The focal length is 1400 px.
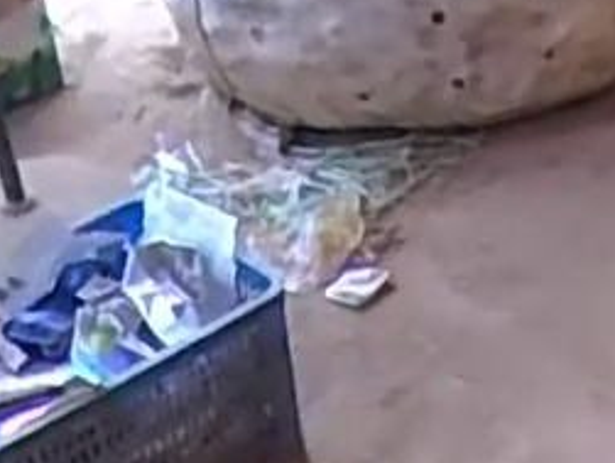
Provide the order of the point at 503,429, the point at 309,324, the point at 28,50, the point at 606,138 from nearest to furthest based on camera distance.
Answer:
the point at 503,429
the point at 309,324
the point at 606,138
the point at 28,50

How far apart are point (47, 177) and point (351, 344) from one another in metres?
0.709

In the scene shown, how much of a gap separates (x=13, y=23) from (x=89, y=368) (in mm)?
1214

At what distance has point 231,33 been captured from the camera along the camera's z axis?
2452mm

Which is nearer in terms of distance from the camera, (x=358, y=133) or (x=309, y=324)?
(x=309, y=324)

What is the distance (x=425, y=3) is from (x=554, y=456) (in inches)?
33.22

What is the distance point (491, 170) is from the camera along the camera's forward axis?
2.358 metres

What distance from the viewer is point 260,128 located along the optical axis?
258.5 cm

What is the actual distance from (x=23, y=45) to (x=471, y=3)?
0.948 metres

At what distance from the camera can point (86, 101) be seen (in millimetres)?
2741

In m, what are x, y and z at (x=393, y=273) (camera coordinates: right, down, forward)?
(0.133, 0.065, 2.163)

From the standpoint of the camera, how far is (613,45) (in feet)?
7.924

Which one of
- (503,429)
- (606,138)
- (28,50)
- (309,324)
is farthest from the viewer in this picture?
(28,50)

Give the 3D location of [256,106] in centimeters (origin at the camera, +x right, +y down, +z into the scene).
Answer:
(-9.3, -22.7, 255.4)

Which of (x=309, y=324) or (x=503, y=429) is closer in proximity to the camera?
(x=503, y=429)

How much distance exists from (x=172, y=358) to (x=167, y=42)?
1.299 meters

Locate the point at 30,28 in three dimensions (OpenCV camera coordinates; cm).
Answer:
(-54.2, -39.8, 277.3)

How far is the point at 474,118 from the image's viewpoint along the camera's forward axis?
2395 millimetres

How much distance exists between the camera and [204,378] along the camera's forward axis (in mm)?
1681

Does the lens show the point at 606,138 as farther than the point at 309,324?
Yes

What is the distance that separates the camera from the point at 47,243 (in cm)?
186.3

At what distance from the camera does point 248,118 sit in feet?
8.526

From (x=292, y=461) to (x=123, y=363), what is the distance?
29.4cm
